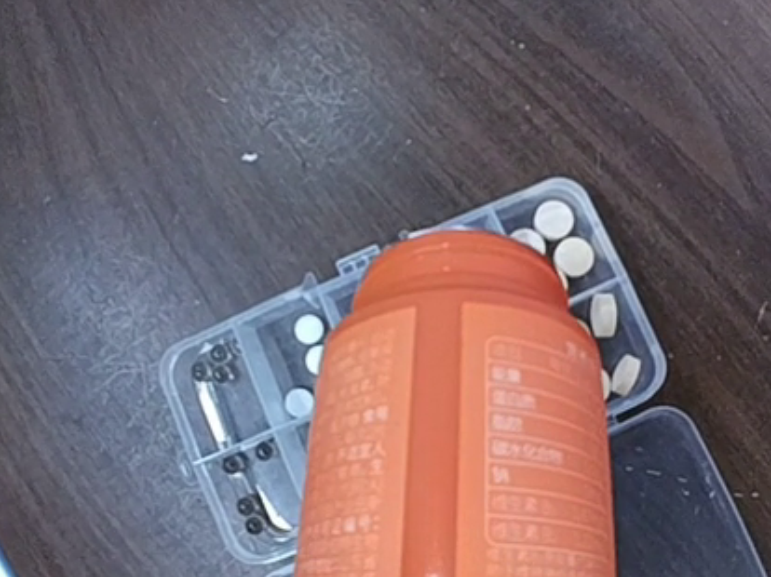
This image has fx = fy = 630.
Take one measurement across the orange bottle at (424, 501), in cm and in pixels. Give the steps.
Real size ≈ 4.6 cm
Edges: (304, 501), (611, 501)
Apparent size = 611 - 304 = 307 px
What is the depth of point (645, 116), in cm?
18.6
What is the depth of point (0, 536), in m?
0.173
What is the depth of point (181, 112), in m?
0.190
